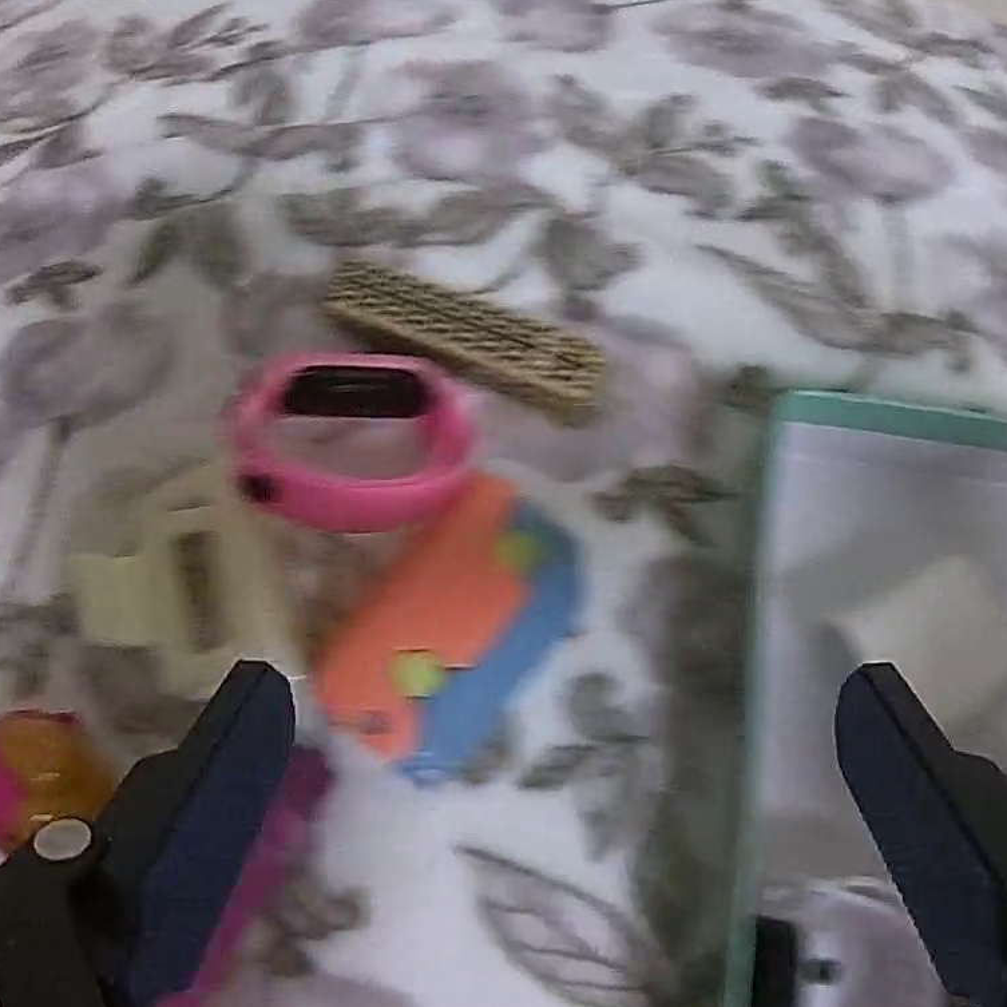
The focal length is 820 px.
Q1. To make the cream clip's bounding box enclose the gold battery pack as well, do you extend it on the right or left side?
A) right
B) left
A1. A) right

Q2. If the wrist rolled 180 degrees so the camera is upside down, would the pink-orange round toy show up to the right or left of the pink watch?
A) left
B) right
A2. B) right

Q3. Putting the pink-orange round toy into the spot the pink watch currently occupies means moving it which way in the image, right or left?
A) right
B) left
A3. A) right

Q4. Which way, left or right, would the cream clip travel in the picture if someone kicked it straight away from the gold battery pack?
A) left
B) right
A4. A) left

